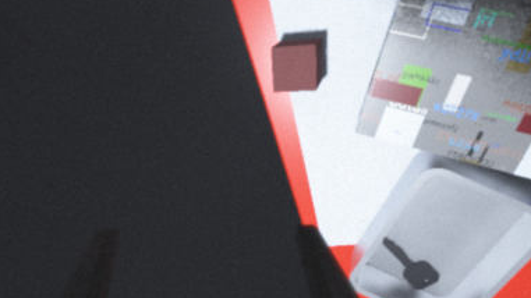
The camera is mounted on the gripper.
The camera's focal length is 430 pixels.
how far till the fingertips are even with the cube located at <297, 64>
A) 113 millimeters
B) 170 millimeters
B
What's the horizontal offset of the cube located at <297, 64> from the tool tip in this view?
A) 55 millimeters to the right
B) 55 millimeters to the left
A
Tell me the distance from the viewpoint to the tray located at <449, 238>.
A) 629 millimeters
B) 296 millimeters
B
